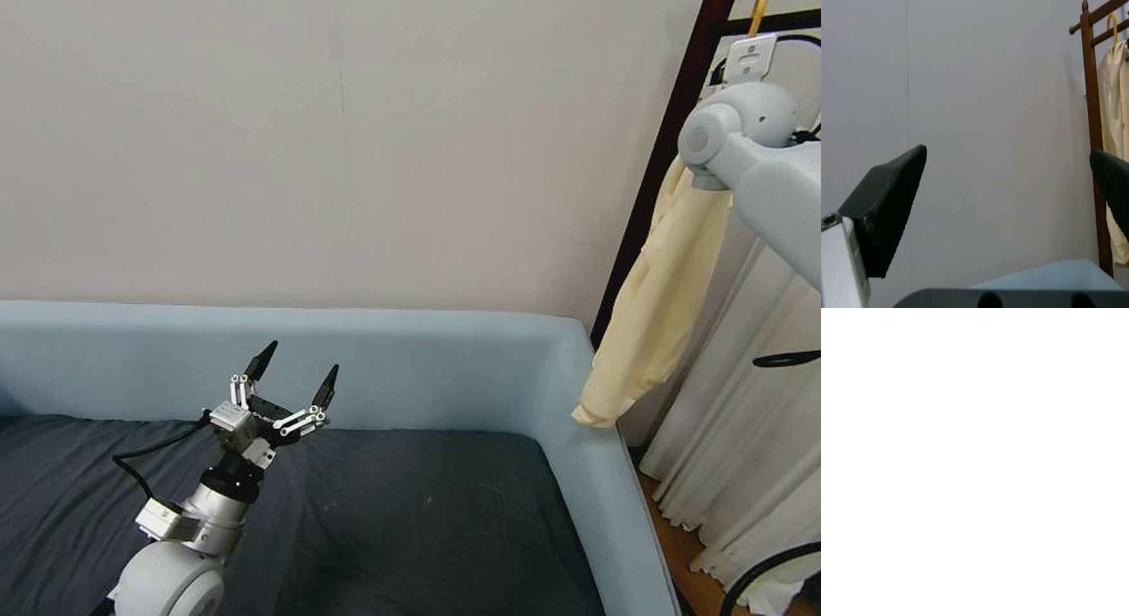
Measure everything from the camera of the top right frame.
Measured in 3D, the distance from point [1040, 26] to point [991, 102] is 14.2 inches.
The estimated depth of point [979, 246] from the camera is 27.2 inches.
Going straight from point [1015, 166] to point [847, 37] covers 23.1 inches.
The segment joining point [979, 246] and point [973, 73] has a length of 17.4 inches.
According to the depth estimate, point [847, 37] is 23.3 inches from the camera.
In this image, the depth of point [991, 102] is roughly 29.0 inches.
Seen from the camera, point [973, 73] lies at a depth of 28.5 inches.
